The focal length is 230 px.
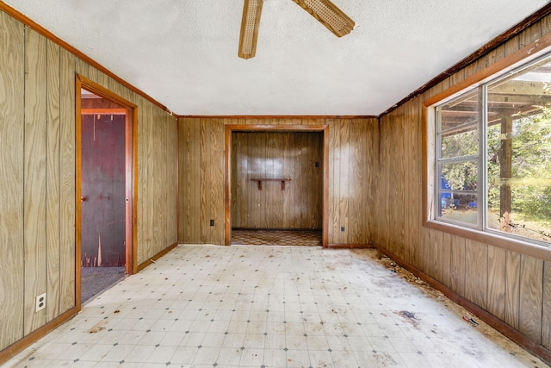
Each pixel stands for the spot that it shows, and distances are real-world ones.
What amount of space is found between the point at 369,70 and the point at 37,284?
3.51m

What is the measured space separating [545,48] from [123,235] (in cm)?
472

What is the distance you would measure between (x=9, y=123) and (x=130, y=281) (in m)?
2.02

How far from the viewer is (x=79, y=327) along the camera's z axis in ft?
6.34

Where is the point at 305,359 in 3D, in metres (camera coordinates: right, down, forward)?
(0.21, 1.23, 1.59)

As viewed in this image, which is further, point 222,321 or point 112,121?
point 112,121

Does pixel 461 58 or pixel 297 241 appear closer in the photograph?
pixel 461 58

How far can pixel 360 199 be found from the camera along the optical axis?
4.20m

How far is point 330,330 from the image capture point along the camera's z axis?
1902mm

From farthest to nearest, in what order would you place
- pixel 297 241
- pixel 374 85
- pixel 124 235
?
pixel 297 241
pixel 124 235
pixel 374 85

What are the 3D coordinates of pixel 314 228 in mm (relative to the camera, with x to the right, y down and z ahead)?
(990, 1132, 5758)

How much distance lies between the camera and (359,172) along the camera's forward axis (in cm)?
419

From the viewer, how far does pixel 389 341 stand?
177 centimetres

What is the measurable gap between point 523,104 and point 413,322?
2.02 m

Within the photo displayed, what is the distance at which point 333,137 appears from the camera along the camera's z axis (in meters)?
4.18

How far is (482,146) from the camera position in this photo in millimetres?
2121

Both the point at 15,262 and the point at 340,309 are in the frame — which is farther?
the point at 340,309

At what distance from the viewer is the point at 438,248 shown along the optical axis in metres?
2.61

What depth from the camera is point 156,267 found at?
3.22m

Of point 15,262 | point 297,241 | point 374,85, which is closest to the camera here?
point 15,262

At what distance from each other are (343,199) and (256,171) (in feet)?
7.90

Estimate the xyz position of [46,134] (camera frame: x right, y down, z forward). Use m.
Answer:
(-1.87, -0.41, 1.86)

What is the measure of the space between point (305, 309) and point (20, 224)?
94.4 inches
